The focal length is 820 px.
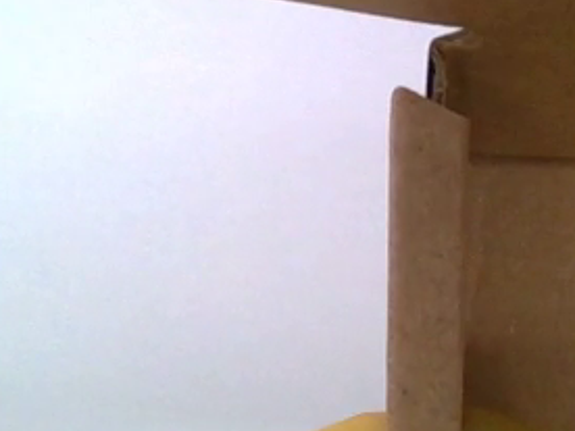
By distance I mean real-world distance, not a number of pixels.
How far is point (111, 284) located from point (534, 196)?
7.45 inches

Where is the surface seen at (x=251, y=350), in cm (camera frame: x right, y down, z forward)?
(-1.1, 4.3, 26.8)

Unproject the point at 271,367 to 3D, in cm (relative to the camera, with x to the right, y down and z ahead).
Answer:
(-0.4, 4.7, 26.4)

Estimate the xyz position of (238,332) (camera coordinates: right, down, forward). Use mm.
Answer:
(-15, 37, 272)

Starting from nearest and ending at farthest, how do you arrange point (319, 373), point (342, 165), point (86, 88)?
1. point (319, 373)
2. point (342, 165)
3. point (86, 88)

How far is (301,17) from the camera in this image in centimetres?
32.7

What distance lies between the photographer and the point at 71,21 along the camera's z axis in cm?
34.7

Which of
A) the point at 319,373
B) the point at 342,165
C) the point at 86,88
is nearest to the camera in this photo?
the point at 319,373

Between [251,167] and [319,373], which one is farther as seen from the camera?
[251,167]

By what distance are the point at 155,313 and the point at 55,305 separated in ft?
0.11

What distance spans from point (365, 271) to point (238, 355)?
0.05 meters

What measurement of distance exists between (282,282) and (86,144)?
9.6 cm

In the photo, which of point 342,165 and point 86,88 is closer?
point 342,165

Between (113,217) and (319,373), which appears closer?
(319,373)

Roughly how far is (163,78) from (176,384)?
0.398 ft

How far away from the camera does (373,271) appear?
272 mm

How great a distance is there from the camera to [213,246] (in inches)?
11.31

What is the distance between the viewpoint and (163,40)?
0.33m

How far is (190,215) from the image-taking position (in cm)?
29.5

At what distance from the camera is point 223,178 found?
0.30 m

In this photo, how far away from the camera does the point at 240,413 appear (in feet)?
0.85

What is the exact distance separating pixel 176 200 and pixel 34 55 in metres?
0.10

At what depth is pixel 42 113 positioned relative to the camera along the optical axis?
1.073 ft
